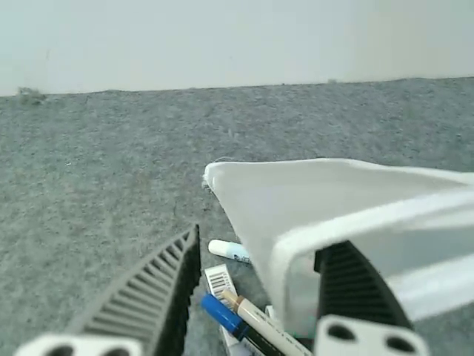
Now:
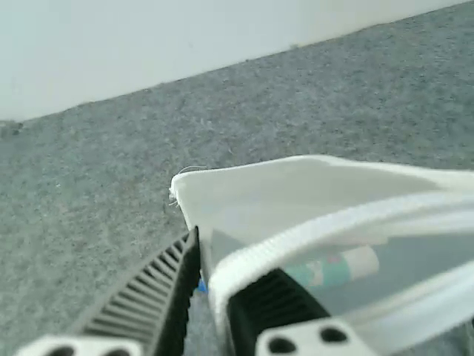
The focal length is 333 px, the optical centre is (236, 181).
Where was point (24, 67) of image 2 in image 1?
[61, 42]
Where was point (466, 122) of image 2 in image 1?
out of view
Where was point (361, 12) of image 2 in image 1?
[402, 64]
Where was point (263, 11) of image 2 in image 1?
[307, 42]
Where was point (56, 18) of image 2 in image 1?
[105, 3]
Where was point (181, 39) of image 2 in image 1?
[221, 51]
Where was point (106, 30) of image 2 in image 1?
[151, 25]
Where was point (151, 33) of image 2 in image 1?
[194, 38]
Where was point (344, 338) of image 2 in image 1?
on the gripper
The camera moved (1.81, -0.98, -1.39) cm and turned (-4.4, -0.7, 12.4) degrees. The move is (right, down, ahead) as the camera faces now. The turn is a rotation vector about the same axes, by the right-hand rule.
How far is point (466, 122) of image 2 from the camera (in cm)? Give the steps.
Match in image 1: out of view, so can't triangulate
Depth by eye ≈ 27.5 cm
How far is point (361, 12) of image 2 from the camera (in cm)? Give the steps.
Match in image 1: (402, 64)
Lens distortion: small
With the camera's turn undone = (402, 64) rotated by (4.4, 0.7, -12.4) degrees = (380, -1)
Shift in x = 380 - 361 = 19 px
Pixels from centre = 380 - 236 = 144 px
Depth = (focal length * move right - pixels from centre * move ahead) / shift = (333 * 1.81 - 144 * (-1.39)) / 19 = (602.73 - (-200.16)) / 19 = 802.89 / 19 = 42.3 cm
